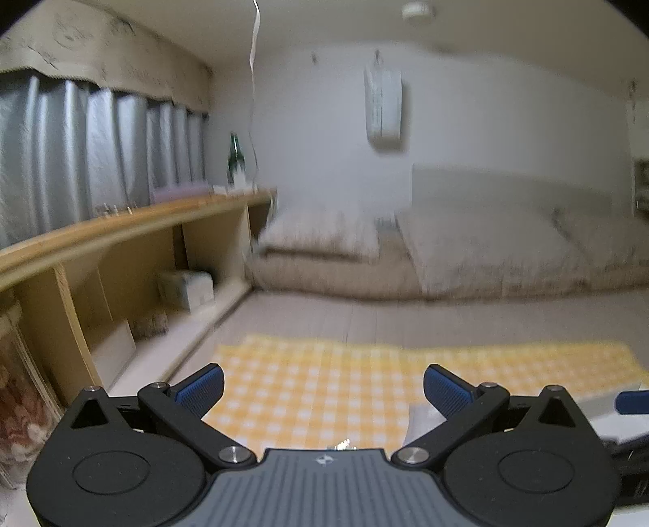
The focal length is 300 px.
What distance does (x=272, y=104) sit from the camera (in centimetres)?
107.8

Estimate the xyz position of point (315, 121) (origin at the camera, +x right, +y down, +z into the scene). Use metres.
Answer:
(-0.036, -0.716, 1.094)

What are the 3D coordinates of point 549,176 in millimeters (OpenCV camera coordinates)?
(1043, -555, 1031)

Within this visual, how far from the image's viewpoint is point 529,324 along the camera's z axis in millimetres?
691

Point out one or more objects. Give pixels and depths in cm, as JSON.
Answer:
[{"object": "low wooden shelf", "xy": [122, 251], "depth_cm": 64.1}]

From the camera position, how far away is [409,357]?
2.000ft

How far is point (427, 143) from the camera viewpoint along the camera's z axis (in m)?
1.076

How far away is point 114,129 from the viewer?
0.618 metres

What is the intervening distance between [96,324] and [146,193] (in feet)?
1.729

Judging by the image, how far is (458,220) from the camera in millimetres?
1002

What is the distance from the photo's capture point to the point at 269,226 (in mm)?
964

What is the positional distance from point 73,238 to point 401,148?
3.809 feet

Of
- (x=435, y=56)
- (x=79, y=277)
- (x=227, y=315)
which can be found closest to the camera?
(x=79, y=277)

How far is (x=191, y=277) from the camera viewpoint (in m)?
0.750

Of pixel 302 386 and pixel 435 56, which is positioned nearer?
pixel 302 386

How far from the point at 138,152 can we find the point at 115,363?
0.688 meters

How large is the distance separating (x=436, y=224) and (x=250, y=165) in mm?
799

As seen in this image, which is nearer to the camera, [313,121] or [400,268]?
[400,268]
